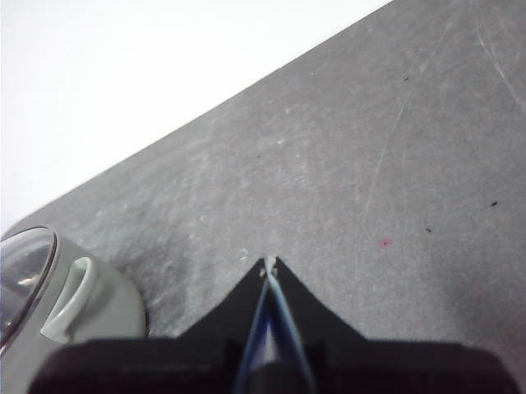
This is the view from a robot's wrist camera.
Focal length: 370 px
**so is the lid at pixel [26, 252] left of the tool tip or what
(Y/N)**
Y

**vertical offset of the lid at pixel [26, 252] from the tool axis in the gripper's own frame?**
5.4 inches down.

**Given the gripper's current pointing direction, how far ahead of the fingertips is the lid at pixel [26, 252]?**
Approximately 9.9 inches.

